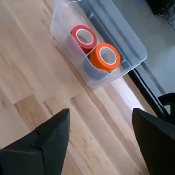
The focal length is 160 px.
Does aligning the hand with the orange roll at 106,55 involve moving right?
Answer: yes
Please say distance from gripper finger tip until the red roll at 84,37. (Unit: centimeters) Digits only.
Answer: 29.4
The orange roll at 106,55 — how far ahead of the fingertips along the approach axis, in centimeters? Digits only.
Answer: 24.6
